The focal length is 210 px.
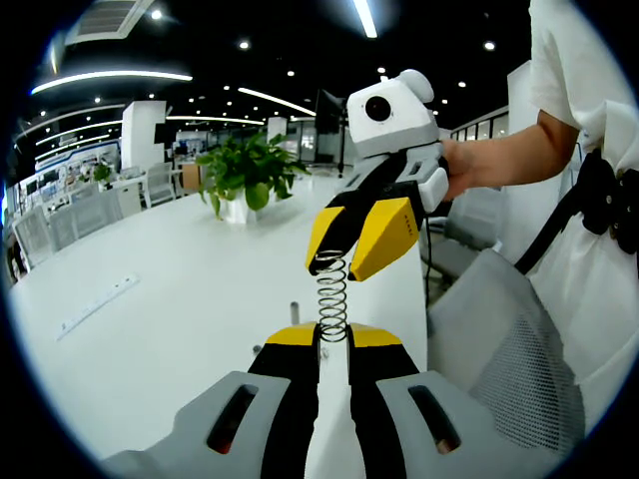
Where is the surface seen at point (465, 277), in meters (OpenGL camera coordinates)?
(0.225, -0.072, -0.289)

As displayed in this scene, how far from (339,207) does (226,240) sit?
502 millimetres

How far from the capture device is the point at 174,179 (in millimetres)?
2617

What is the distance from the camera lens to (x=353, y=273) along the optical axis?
0.10m

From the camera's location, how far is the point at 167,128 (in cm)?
258.3

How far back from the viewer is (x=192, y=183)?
12.379 ft

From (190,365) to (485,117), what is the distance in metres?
5.46

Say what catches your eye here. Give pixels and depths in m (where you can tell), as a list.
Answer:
- spring [332, 297]
- short metal pin [294, 311]: 0.267 m

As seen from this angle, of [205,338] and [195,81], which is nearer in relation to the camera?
[205,338]

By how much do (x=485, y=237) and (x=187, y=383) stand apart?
179.1 cm

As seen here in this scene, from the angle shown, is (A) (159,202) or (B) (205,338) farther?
(A) (159,202)

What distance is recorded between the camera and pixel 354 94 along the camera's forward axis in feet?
0.51

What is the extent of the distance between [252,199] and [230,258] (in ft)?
0.69

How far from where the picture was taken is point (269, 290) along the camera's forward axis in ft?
1.23

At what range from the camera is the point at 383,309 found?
0.35 m

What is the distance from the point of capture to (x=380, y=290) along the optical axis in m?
0.40

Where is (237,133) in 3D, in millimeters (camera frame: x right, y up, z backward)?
(-2830, 3117, -5584)

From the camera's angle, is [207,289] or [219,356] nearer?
[219,356]
